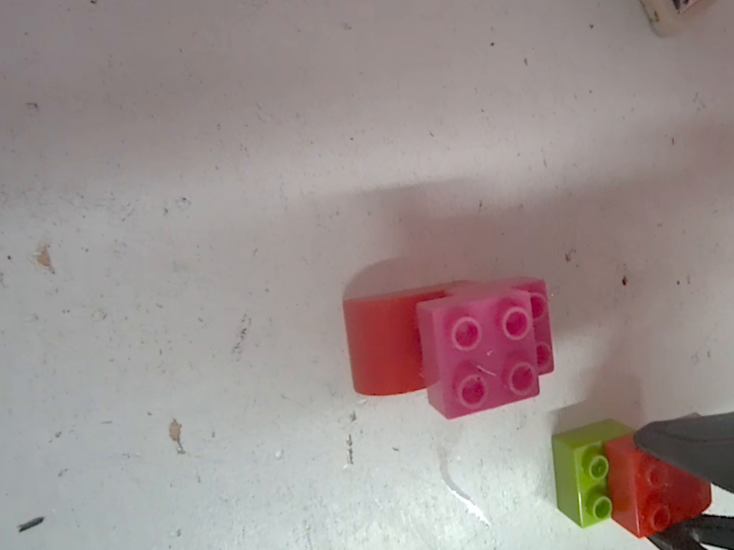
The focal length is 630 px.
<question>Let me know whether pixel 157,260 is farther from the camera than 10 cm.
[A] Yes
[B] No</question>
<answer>A</answer>
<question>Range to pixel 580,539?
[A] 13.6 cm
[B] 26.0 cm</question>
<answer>B</answer>
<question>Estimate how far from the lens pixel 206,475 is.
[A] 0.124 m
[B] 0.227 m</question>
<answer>B</answer>
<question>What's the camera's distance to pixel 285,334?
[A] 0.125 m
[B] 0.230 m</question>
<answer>B</answer>
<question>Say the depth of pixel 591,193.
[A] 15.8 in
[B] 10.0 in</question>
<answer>B</answer>
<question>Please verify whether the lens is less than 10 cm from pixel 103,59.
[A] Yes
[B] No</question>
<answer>B</answer>
